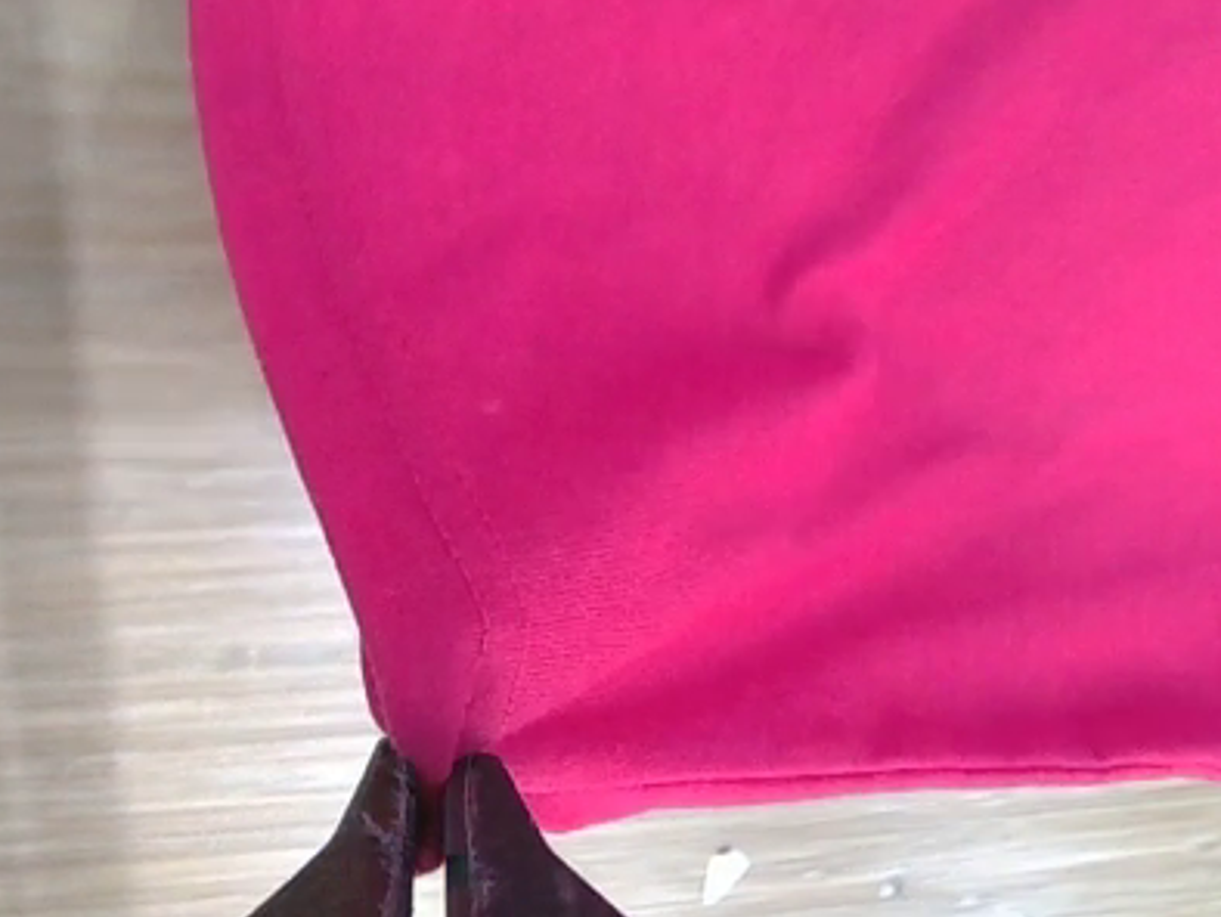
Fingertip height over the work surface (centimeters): 8.2
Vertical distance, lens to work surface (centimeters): 20.0
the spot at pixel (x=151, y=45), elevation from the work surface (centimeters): 0.0
